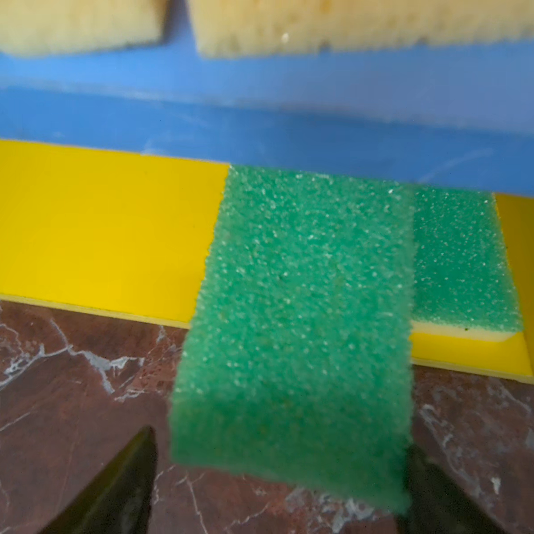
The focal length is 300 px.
1. camera to the green sponge @ (467, 301) distance pls
153 mm
2. How far apart are the jaw tips and the marble @ (1, 395)?
164 mm
3. what sideways move puts the gripper in line with the green sponge @ (467, 301)?
100 mm right
